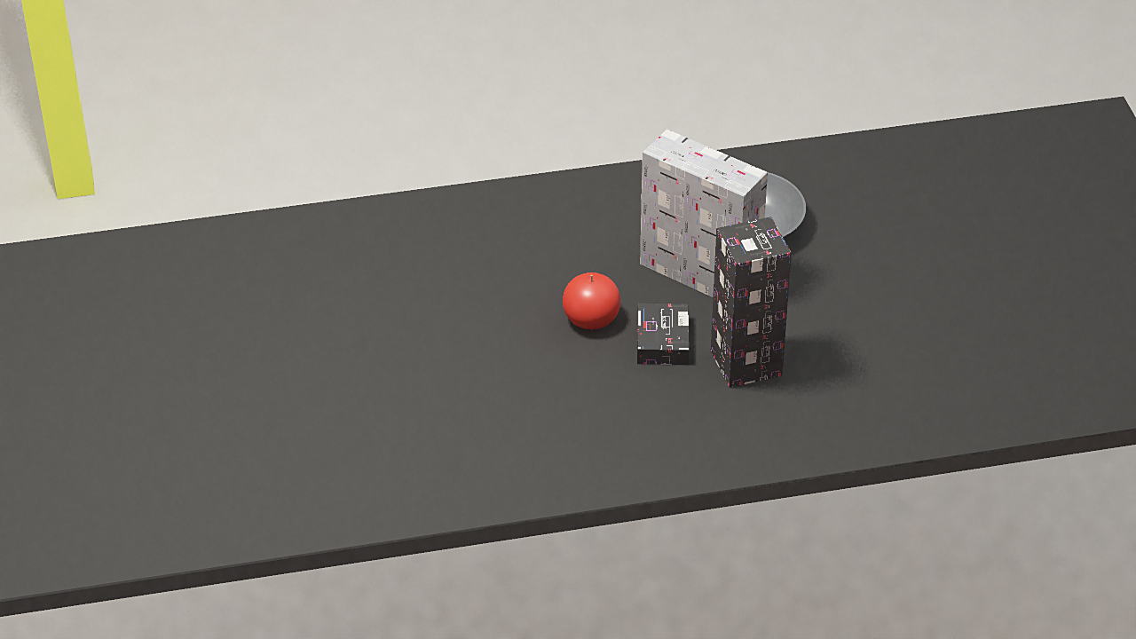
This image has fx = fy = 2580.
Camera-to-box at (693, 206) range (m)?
3.27
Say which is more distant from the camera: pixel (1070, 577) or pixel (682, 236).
pixel (1070, 577)
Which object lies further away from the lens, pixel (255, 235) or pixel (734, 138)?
pixel (734, 138)
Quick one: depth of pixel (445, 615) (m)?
4.09
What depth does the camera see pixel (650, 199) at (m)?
3.31
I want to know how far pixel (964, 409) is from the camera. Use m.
3.20
